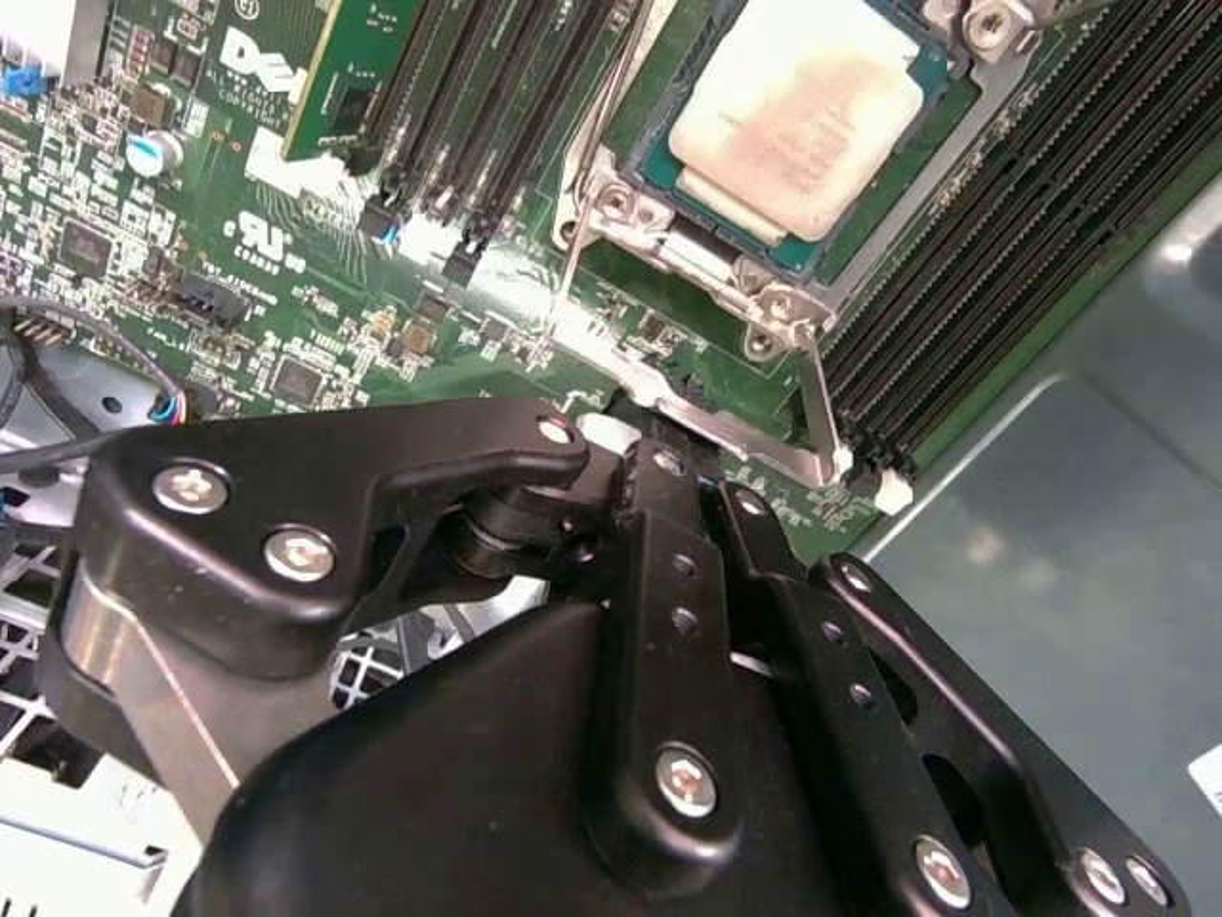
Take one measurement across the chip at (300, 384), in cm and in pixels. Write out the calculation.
Actual size: about 1.2 cm
Edges: (275, 372), (316, 393)
Apparent size = sqrt((316 - 275)^2 + (393 - 372)^2) = 46 px
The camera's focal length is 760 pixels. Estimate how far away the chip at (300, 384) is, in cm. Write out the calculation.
Distance from the camera = focal length * actual size / apparent size = 760 * 1.2 / 46 = 19.8 cm
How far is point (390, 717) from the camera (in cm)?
6.2
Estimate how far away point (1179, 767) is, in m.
0.124
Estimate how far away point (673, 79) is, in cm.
15.9
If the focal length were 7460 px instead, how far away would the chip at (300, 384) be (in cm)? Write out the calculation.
Distance from the camera = focal length * actual size / apparent size = 7460 * 1.2 / 46 = 194.6 cm
